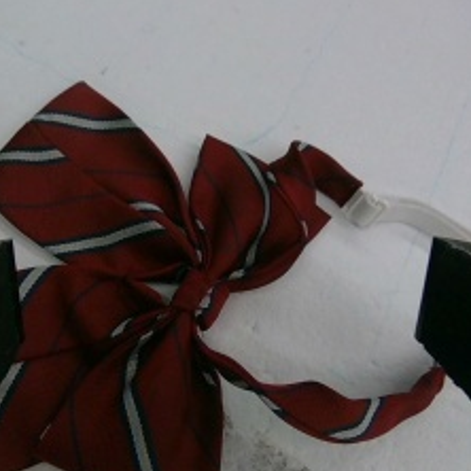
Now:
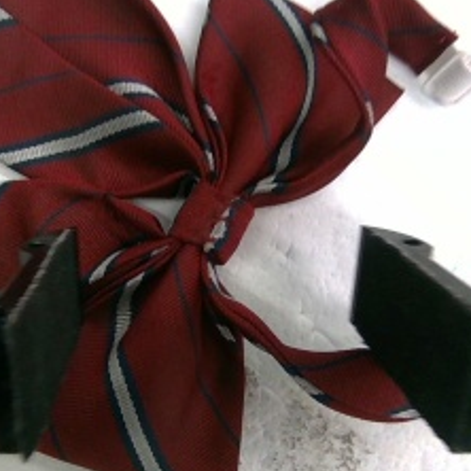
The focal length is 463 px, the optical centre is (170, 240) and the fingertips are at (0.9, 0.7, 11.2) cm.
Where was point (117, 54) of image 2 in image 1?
[136, 183]
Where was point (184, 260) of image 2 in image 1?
[180, 322]
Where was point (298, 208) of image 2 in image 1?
[260, 295]
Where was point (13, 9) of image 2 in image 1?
[66, 151]
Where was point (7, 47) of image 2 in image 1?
[60, 176]
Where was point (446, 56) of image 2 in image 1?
[356, 195]
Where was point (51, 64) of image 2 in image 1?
[90, 188]
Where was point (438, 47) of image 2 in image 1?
[351, 190]
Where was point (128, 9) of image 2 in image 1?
[145, 155]
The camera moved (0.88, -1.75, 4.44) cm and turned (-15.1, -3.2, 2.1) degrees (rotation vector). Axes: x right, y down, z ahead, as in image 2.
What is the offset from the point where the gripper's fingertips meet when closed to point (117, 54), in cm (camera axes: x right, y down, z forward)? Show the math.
Same point in image 1: (136, 183)
Lens distortion: small
Without the rotation = (136, 183) rotated by (15.1, 3.2, -2.1) degrees = (156, 53)
Parallax in x = 156 - 117 = 39 px
Pixels from centre = 156 - 170 = -14 px
Depth = (focal length * move right - pixels from centre * move ahead) / parallax = (463 * 0.88 - (-14) * 4.44) / 39 = (407.44 - (-62.16)) / 39 = 469.6 / 39 = 12.0 cm
Right of the camera = (x - centre x) * depth / focal length = (117 - 170) * 12.0 / 463 = -1.4 cm
Down from the camera = (y - centre y) * depth / focal length = (54 - 240) * 12.0 / 463 = -4.8 cm
Offset = (right, down, depth) - fingertips = (-1.4, -4.8, 12.0) - (0.9, 0.7, 11.2) = (-2.3, -5.5, 0.8) cm
Between the fingers? no
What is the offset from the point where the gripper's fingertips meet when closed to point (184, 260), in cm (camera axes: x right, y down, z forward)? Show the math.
Same point in image 1: (180, 322)
Lens distortion: small
Without the rotation = (180, 322) rotated by (15.1, 3.2, -2.1) degrees = (207, 198)
Parallax in y = 198 - 260 = -62 px
Pixels from centre = 198 - 240 = -42 px
Depth = (focal length * move down - pixels from centre * move ahead) / parallax = (463 * (-1.75) - (-42) * 4.44) / (-62) = (-810.25 - (-186.48)) / (-62) = -623.77 / (-62) = 10.1 cm
Right of the camera = (x - centre x) * depth / focal length = (184 - 170) * 10.1 / 463 = 0.3 cm
Down from the camera = (y - centre y) * depth / focal length = (260 - 240) * 10.1 / 463 = 0.4 cm
Offset = (right, down, depth) - fingertips = (0.3, 0.4, 10.1) - (0.9, 0.7, 11.2) = (-0.6, -0.3, -1.1) cm
Between the fingers? yes
